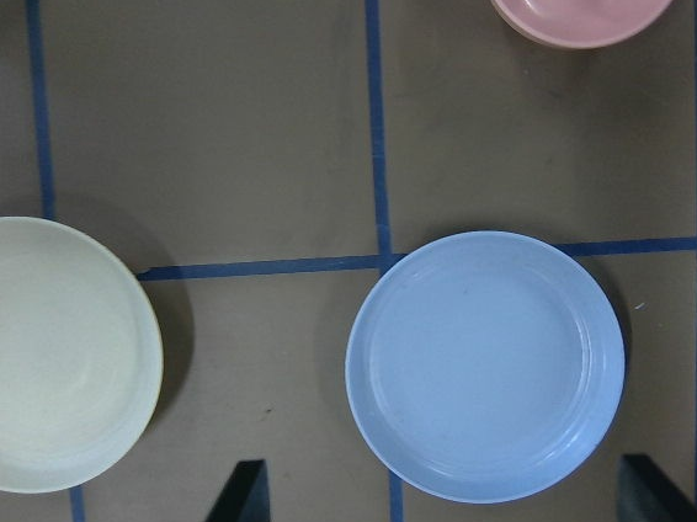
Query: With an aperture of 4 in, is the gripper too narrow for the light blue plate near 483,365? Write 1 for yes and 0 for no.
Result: 1
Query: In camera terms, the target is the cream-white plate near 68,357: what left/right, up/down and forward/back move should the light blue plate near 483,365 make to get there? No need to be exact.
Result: left: 12 in, up: 0 in and back: 0 in
